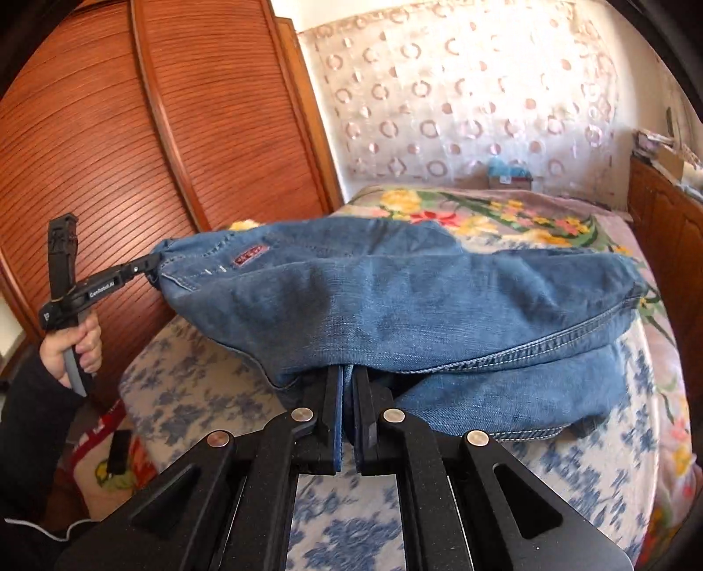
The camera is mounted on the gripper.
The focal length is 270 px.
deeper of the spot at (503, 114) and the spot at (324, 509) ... spot at (503, 114)
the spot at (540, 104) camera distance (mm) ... 1096
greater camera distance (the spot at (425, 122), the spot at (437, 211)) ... spot at (425, 122)
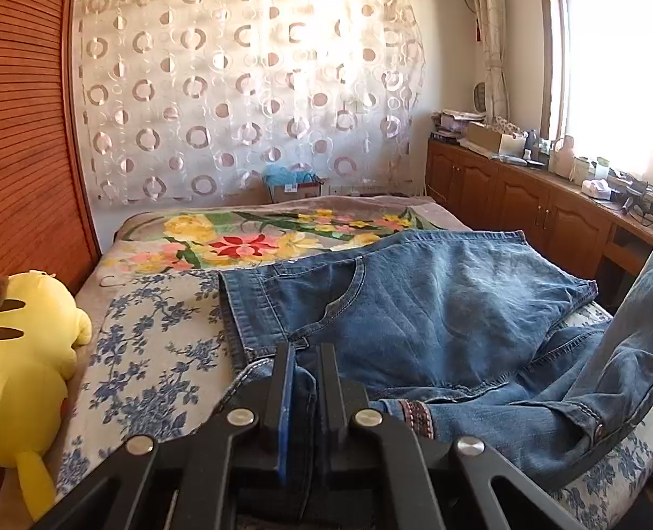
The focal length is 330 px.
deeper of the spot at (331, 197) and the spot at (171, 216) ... spot at (331, 197)
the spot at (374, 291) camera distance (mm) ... 362
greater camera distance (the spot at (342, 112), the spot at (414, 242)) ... spot at (342, 112)
